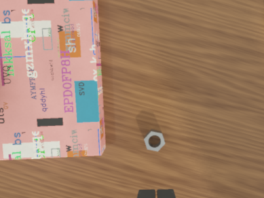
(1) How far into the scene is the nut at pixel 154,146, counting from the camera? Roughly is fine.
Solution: 23 cm.
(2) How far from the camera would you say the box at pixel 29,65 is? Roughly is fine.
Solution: 21 cm.
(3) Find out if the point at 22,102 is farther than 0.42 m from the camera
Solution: Nope.
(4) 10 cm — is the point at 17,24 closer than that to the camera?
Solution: Nope.
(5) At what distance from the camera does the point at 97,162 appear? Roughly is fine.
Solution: 24 cm.
